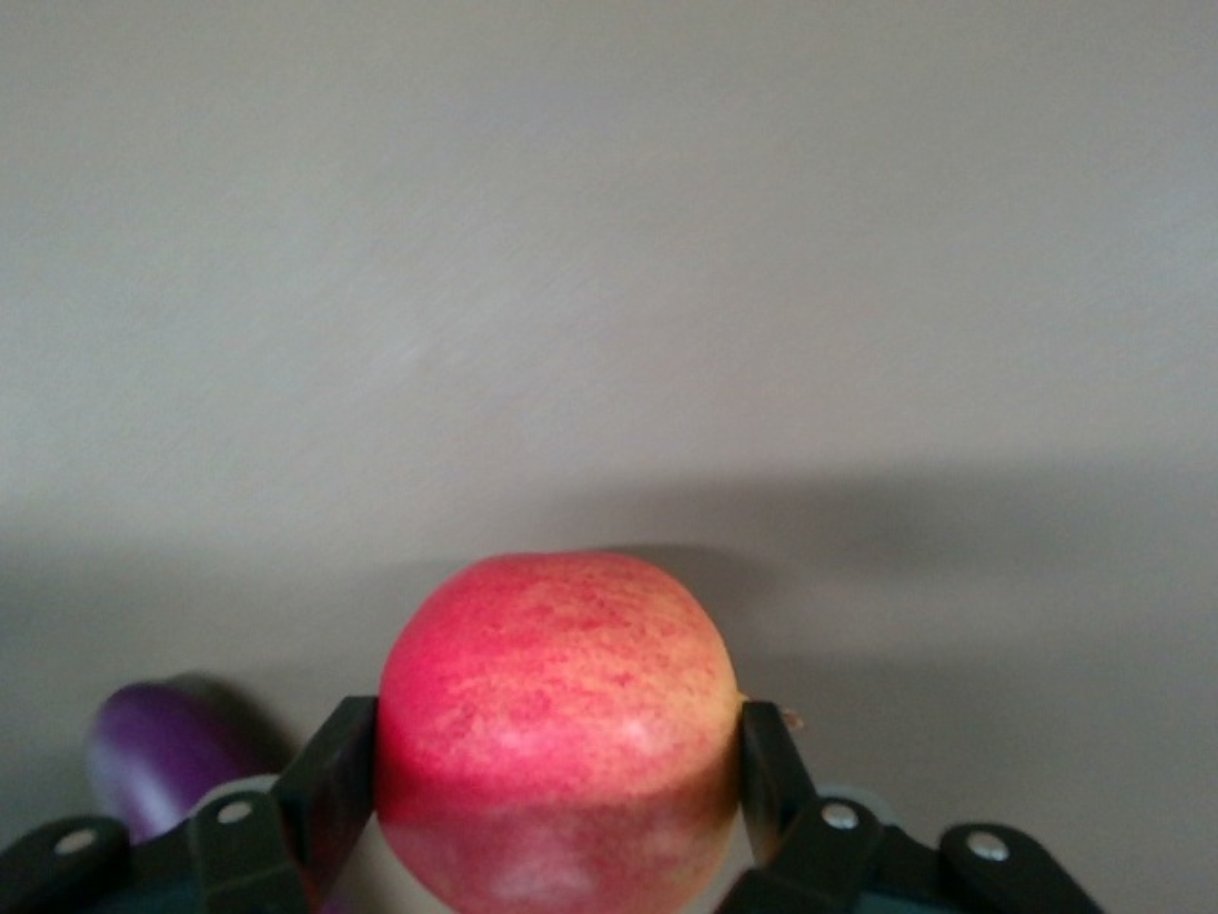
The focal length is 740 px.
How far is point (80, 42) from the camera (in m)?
0.210
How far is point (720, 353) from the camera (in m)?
0.203
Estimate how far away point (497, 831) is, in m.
0.121
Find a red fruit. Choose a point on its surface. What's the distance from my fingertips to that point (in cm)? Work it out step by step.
Where the fingertips would meet: at (565, 728), depth ≈ 16.4 cm
Red fruit: at (556, 724), depth ≈ 12.3 cm
Forward = object depth − fingertip depth = 12.3 − 16.4 = -4.1 cm
Right of the fingertips ≈ 0.1 cm
Down from the fingertips ≈ -1.5 cm
Distance = √(forward² + right² + down²) = √((-4.1)² + 0.1² + (-1.5)²) = 4.4 cm
